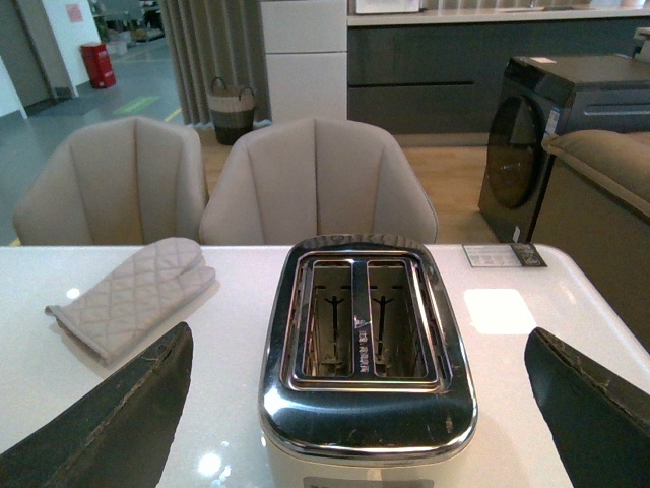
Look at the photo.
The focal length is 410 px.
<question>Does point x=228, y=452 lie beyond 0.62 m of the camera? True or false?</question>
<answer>false</answer>
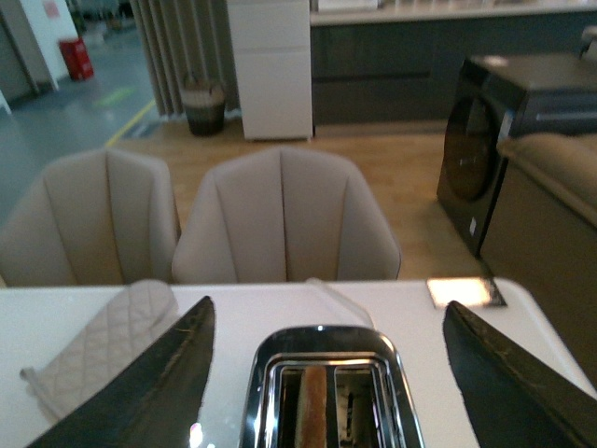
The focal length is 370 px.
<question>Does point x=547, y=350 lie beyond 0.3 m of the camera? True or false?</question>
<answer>true</answer>
